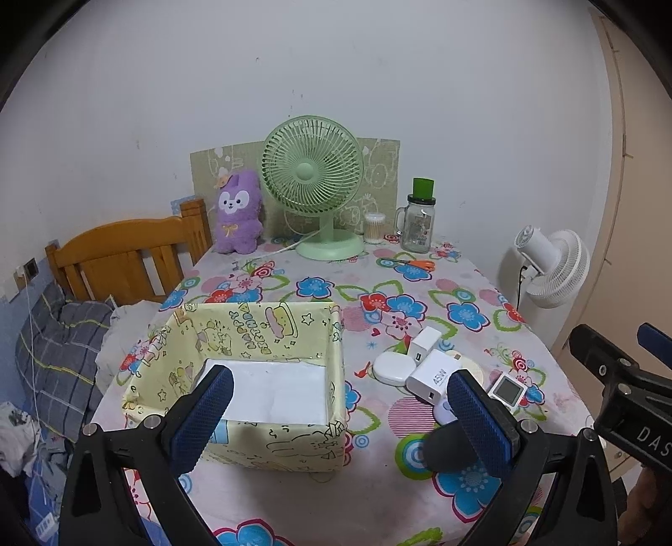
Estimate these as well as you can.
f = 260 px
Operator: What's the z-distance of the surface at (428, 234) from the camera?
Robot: 0.606 meters
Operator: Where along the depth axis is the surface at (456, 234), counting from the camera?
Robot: 0.761 meters
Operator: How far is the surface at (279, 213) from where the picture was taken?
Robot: 0.699 meters
